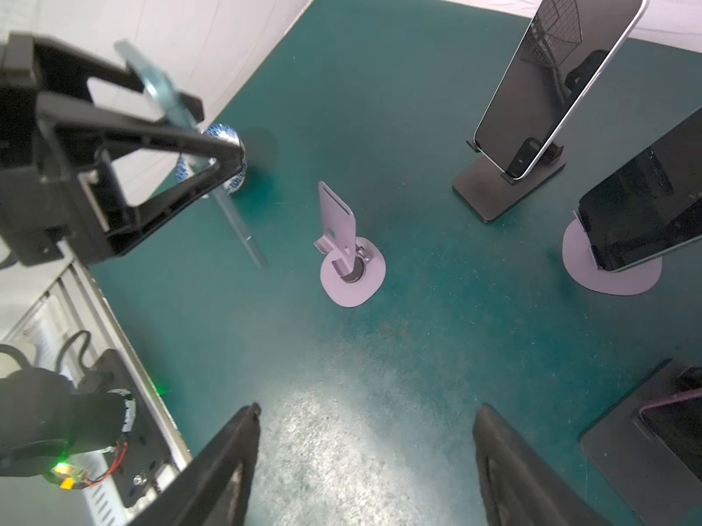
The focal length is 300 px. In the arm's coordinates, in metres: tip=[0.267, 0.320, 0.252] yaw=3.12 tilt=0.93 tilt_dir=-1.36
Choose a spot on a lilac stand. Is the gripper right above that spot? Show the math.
Lilac stand: at (340, 228)
Going straight down, the gripper lands at: (431, 403)
Offset right in the picture ≈ -0.063 m
Offset up in the picture ≈ 0.148 m
Picture right, in the arm's axes = (cos(yaw), sin(yaw)) = (cos(3.12), sin(3.12)) = (-1.000, 0.022)
Picture up, in the arm's axes = (-sin(yaw), cos(yaw)) = (-0.022, -1.000)
Move = offset right × picture right + offset up × picture up = -0.063 × (-1.000, 0.022) + 0.148 × (-0.022, -1.000) = (0.060, -0.149) m
Goal = tip + move = (0.267, 0.320) + (0.060, -0.149) = (0.327, 0.171) m
Length of the move = √(0.060² + (-0.149)²) = 0.161 m
Lined up (within 0.02 m)? 0.161 ≥ 0.02, so no
